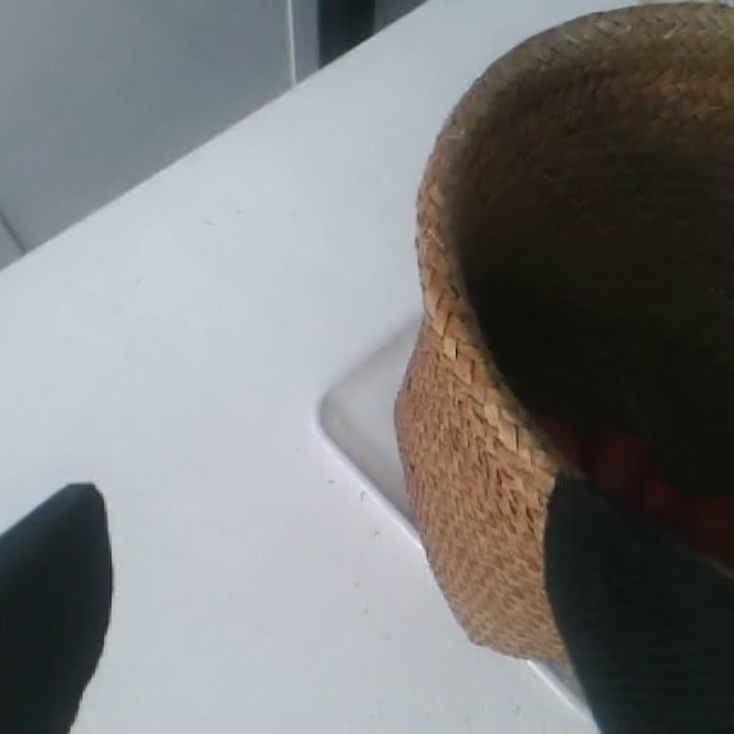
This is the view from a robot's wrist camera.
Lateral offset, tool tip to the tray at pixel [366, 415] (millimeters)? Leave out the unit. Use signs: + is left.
-31

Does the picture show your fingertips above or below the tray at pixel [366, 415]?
below

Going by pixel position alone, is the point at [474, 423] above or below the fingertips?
above

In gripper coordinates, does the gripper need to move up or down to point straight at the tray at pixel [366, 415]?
down

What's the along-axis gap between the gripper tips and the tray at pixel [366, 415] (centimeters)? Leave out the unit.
35.0

